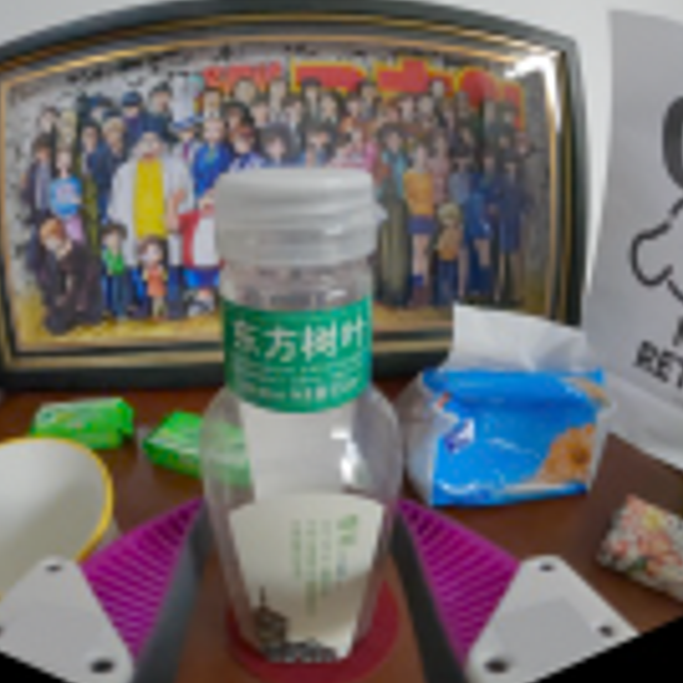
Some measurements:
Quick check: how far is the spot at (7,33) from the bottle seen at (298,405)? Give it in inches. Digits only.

20.0

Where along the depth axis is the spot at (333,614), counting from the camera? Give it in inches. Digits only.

5.4

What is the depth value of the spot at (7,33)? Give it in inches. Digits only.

10.7

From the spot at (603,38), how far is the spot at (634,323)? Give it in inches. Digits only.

14.8

